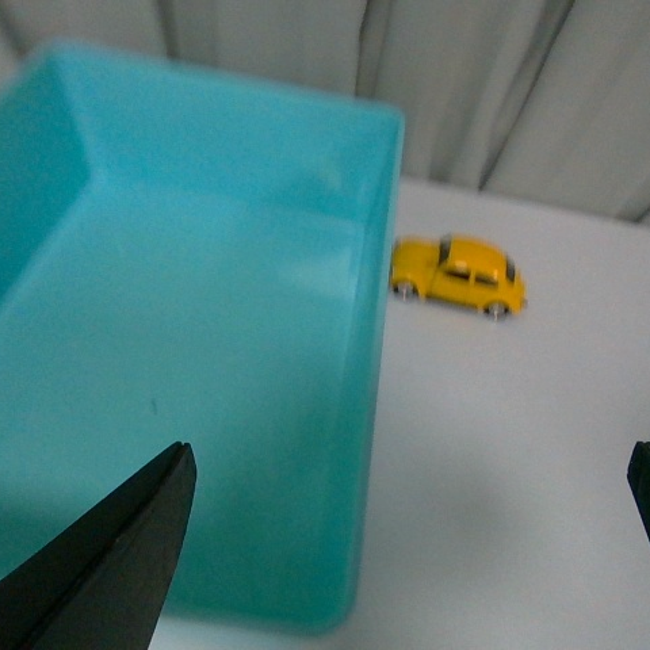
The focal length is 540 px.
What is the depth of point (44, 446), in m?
0.295
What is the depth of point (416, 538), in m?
0.302
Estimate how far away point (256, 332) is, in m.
0.364
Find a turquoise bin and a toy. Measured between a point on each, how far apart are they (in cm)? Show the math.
Turquoise bin: at (203, 337), depth: about 35.5 cm
Toy: at (457, 270), depth: about 38.5 cm
Gap across the image: about 17.8 cm
Depth gap = 38.5 - 35.5 = 3.0 cm
Total distance = sqrt(gap across the image^2 + depth gap^2) = sqrt(17.8^2 + 3.0^2) = 18.1 cm
